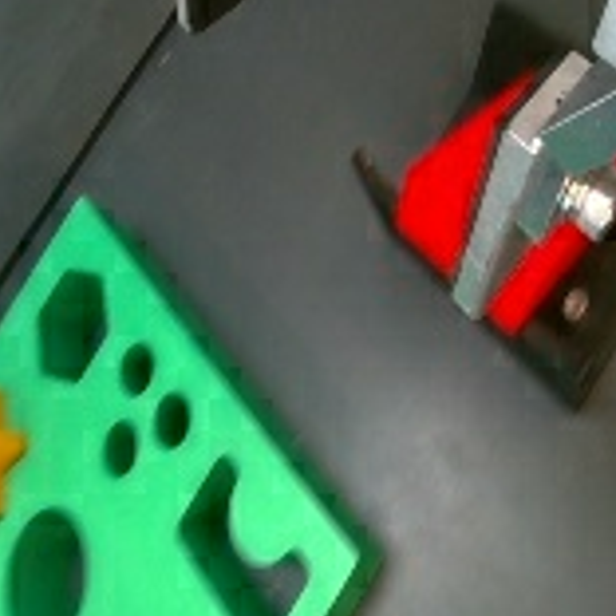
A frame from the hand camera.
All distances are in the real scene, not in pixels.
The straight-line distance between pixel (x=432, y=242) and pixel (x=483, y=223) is 150 millimetres.
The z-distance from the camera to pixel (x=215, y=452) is 306 millimetres.
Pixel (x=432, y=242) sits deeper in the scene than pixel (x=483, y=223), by 148 millimetres.
